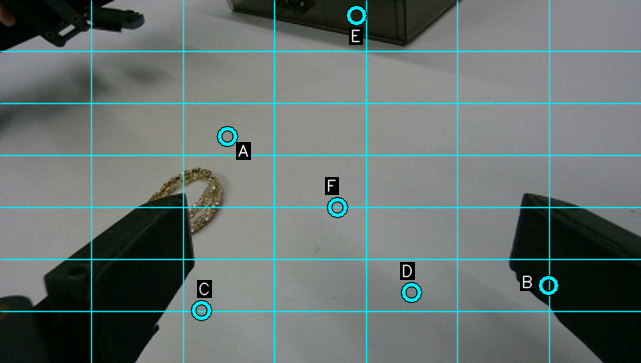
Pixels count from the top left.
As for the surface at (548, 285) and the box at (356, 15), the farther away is the box at (356, 15).
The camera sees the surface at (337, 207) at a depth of 15.8 cm.
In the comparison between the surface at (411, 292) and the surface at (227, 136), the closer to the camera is the surface at (411, 292).
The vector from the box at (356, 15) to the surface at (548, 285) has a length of 23.1 cm.
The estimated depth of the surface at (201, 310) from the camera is 13.9 cm.
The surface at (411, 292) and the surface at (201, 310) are 8.7 cm apart.
